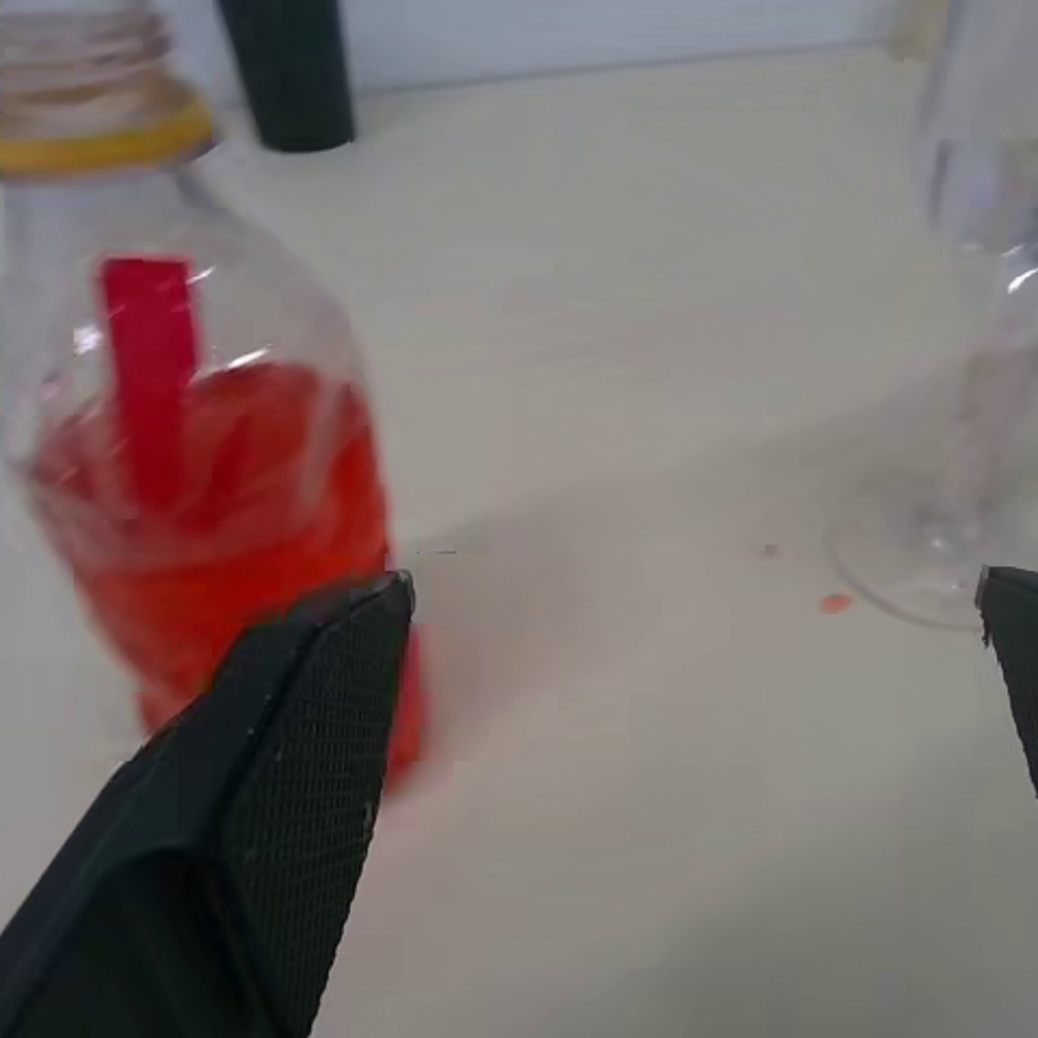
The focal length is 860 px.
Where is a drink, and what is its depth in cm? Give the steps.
Position in the image: (273, 520)
Opposite edges: (78, 590), (371, 435)
Size in pixels = √((371 − 78)² + (590 − 435)²) = 331 px
Physical size ≈ 5.6 cm
Depth = focal length × physical size / size in pixels = 860 × 5.6 / 331 = 14.5 cm
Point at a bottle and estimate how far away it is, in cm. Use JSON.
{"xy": [178, 409], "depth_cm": 12.8}
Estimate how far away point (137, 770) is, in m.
0.063
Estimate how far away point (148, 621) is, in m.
0.145
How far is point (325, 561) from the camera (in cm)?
15.3
